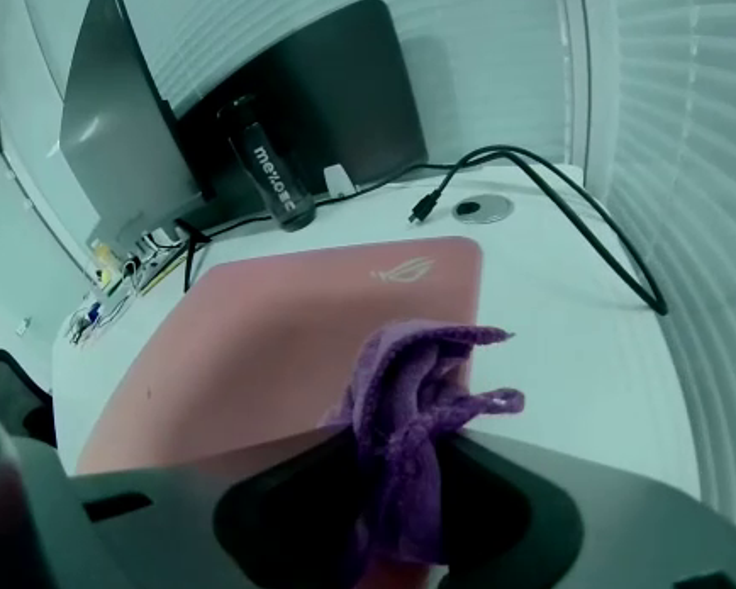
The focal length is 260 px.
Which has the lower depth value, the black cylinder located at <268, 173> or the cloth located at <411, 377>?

cloth

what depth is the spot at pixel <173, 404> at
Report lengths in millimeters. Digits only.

215

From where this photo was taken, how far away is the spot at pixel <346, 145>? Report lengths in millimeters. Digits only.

356

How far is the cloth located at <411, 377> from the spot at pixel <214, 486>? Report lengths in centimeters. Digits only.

6.4

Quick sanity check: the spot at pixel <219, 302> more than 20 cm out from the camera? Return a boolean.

True

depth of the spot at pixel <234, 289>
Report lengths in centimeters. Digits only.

33.2

